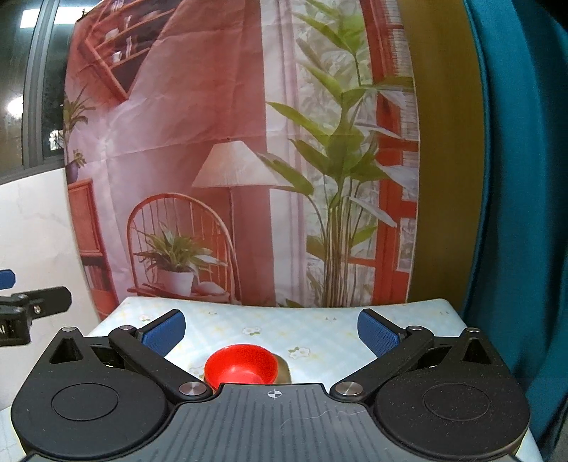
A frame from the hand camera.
Work out how far the surface at x=159, y=198 is from the surface at x=254, y=68. Give it in m. I'd say 0.462 metres.
Depth to the surface at x=390, y=289, please. Give it in m. About 0.685 metres from the camera.
Any idea how far the surface at x=469, y=64 is from the surface at x=202, y=64, in m? Around 0.755 metres.
How far off is the surface at x=159, y=198 from whoever took this picture, in m? 0.745 metres, roughly.
Which is farther from the spot the photo was taken from, the surface at x=254, y=68 or the surface at x=143, y=225? The surface at x=143, y=225 is the farther one.
